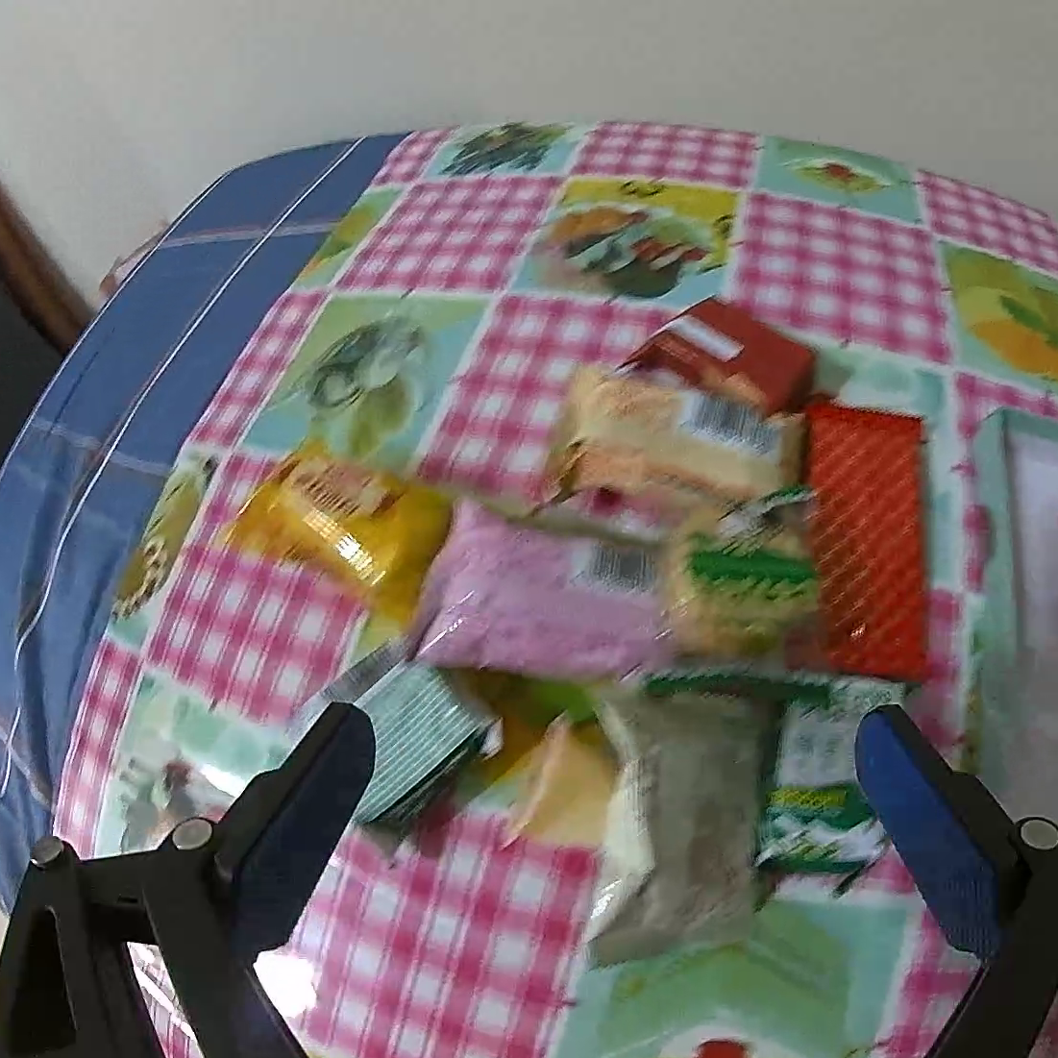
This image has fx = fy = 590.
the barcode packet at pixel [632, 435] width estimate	45 mm
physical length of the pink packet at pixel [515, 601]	84 mm
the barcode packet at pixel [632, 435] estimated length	97 mm
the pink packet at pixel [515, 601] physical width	48 mm
